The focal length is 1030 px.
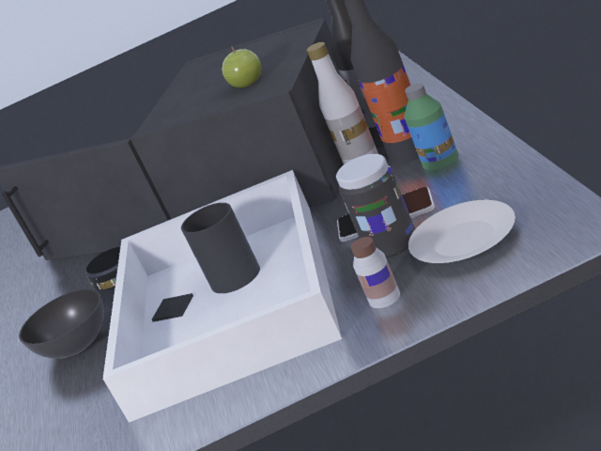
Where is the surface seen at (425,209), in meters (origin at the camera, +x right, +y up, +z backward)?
(0.184, 0.023, -1.521)

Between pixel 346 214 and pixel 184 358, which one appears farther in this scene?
pixel 346 214

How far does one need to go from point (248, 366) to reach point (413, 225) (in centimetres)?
34.4

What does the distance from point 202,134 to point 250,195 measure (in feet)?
0.409

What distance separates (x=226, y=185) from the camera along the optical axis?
170.1cm

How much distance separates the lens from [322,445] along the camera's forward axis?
2.257 meters

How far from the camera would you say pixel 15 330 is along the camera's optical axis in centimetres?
172.2

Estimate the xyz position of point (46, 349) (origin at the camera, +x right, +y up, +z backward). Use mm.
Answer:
(-373, -181, -1520)

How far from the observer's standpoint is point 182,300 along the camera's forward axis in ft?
5.143

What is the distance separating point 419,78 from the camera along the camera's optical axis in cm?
199.0

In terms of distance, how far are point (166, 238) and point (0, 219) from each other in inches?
27.44

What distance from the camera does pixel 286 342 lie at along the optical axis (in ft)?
4.340

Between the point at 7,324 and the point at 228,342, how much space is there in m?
0.598

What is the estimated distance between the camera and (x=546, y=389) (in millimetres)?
2136

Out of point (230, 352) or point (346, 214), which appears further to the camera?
point (346, 214)

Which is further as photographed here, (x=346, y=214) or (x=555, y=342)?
(x=555, y=342)

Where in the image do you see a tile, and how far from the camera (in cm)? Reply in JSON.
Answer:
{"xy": [172, 307], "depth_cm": 156.0}

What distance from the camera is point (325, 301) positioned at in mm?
1309

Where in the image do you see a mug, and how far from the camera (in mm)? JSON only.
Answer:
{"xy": [221, 247], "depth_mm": 1508}
